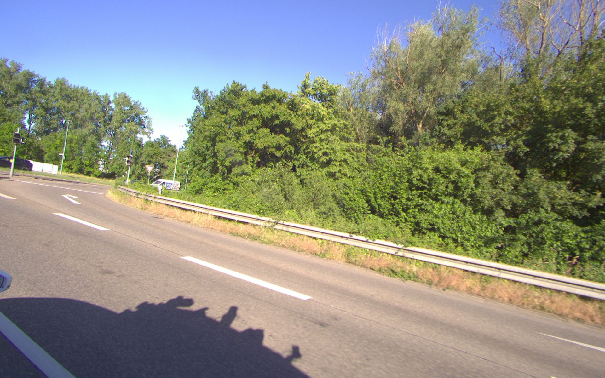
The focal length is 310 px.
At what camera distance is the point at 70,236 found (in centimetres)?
681

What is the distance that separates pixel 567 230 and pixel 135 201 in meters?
17.8

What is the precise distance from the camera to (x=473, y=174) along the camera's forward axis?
11044 millimetres

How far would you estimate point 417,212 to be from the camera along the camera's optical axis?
11.8m

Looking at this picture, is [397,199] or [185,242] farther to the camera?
[397,199]

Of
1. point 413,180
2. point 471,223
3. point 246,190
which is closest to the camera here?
point 471,223

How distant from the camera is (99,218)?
1024 cm

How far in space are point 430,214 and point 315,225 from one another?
15.3 ft

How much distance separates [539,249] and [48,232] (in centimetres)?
1335

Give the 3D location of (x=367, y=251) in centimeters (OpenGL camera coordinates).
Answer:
(180, -146, -876)

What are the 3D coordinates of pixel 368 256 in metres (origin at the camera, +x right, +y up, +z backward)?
(1.80, -1.58, -8.62)

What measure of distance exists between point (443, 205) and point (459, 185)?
94cm

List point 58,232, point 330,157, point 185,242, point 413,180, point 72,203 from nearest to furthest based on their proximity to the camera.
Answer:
point 58,232 → point 185,242 → point 413,180 → point 72,203 → point 330,157

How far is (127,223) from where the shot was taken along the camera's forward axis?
10.1 metres

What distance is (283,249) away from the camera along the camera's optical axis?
31.4ft

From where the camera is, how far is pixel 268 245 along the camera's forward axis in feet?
32.7

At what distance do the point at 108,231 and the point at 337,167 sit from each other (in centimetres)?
2142

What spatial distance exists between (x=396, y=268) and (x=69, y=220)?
8.99 metres

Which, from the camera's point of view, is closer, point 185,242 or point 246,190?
point 185,242

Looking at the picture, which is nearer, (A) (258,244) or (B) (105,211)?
(A) (258,244)

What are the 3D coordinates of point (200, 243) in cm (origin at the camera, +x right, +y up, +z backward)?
(-288, -122, -864)

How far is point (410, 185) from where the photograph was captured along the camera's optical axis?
1205 cm

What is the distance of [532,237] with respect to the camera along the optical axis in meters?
10.4
